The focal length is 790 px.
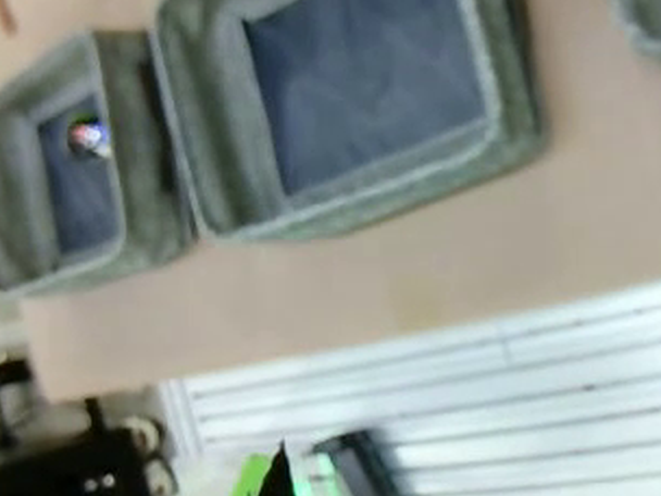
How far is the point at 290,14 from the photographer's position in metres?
0.658

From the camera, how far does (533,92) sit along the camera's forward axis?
0.535 meters

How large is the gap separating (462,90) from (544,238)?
0.123m

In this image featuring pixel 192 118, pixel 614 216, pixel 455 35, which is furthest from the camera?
pixel 192 118

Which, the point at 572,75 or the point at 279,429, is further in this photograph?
the point at 279,429

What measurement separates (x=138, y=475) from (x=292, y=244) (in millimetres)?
1697

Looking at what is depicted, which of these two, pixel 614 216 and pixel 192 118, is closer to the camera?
pixel 614 216

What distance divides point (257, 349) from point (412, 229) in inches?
8.20

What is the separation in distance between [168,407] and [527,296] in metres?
0.652

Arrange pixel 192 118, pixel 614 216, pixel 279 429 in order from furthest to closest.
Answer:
pixel 279 429 → pixel 192 118 → pixel 614 216

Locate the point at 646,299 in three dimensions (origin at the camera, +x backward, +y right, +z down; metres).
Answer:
(-0.645, 0.269, 0.044)

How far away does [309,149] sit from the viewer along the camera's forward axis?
2.171 ft

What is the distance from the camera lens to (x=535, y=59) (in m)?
0.533

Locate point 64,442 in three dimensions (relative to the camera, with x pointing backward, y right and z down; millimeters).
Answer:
(-2062, -737, 520)

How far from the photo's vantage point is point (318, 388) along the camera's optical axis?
35.07 inches

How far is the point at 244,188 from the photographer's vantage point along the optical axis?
684mm

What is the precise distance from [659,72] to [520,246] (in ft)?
0.522

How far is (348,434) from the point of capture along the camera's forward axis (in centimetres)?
85.0

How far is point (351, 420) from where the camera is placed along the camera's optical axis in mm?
868

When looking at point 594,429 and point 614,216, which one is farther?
point 594,429

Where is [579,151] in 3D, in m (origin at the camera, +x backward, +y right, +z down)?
(-0.522, 0.168, -0.067)

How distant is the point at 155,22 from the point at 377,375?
0.423 metres

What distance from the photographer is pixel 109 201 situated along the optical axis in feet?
2.764
